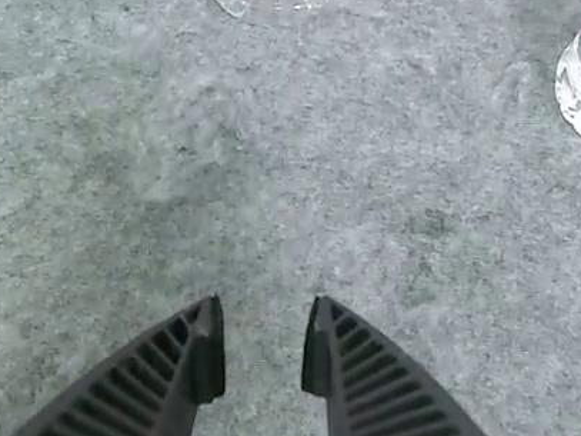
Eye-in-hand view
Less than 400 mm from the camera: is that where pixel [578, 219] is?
Yes
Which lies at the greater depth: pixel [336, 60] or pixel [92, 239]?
Pixel [336, 60]
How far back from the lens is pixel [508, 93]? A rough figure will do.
308 mm
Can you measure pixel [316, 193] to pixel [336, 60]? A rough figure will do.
73 mm
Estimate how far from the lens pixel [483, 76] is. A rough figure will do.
311 mm
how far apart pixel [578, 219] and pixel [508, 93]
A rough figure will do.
67 mm
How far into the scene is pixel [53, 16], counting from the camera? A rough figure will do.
297 mm
